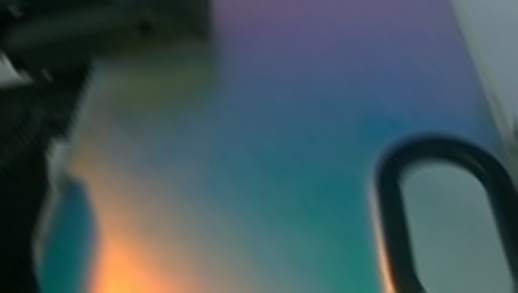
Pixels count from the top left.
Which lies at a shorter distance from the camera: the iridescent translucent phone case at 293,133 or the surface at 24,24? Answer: the iridescent translucent phone case at 293,133
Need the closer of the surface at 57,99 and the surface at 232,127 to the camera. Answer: the surface at 232,127
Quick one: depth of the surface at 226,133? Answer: about 9.4 centimeters
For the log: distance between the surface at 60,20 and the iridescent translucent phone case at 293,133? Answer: about 6.0 centimeters
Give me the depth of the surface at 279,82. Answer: about 9.9 centimeters
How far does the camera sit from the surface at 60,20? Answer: about 12.2 centimeters
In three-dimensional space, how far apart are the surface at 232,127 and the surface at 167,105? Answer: about 1.2 centimeters
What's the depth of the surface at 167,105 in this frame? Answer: about 9.9 centimeters
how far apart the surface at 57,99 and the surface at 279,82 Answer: about 5.5 centimeters
